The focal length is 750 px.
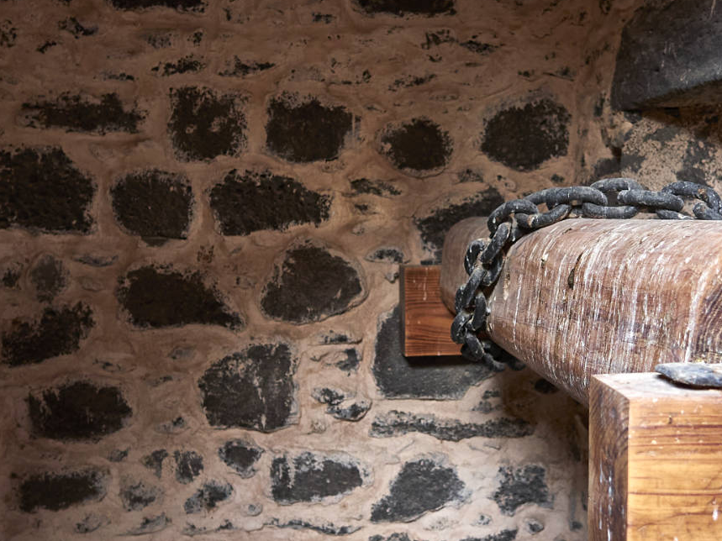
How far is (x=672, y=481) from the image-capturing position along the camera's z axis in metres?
0.45

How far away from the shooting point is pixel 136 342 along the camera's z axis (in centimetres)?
199

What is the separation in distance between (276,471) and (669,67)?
1391mm

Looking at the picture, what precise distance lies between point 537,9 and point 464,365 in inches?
38.7

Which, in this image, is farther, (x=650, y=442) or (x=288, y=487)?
(x=288, y=487)

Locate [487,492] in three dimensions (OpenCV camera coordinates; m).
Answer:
(0.36, 0.62, 2.05)

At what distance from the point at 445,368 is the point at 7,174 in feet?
4.02

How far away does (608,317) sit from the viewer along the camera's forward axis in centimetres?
71

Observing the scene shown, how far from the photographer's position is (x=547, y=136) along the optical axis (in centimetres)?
202

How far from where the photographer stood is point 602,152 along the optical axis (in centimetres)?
187

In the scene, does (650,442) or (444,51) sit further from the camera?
(444,51)

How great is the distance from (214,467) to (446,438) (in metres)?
0.63

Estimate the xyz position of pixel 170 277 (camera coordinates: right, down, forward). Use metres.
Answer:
(-0.49, 0.02, 1.99)

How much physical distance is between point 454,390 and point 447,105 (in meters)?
0.78

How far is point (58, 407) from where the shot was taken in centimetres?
200

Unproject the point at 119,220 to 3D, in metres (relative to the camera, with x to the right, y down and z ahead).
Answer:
(-0.61, -0.13, 1.97)

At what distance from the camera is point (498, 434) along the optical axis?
204 cm

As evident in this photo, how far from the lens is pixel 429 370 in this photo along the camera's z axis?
2.04 meters

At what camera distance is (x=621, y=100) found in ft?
5.62

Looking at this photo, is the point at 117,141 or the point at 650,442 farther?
the point at 117,141

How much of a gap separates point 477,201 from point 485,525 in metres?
0.90
